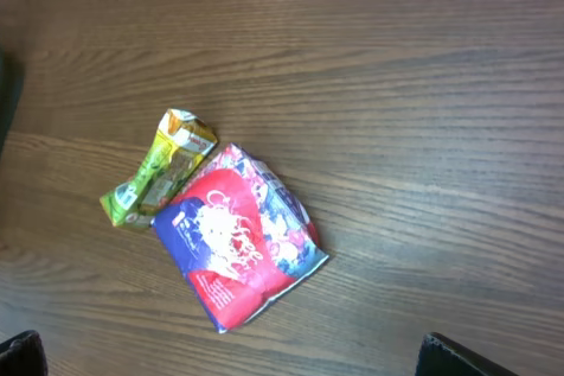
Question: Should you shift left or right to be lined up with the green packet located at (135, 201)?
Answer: left

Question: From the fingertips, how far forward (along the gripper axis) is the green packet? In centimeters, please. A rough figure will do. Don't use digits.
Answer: twenty-nine centimetres

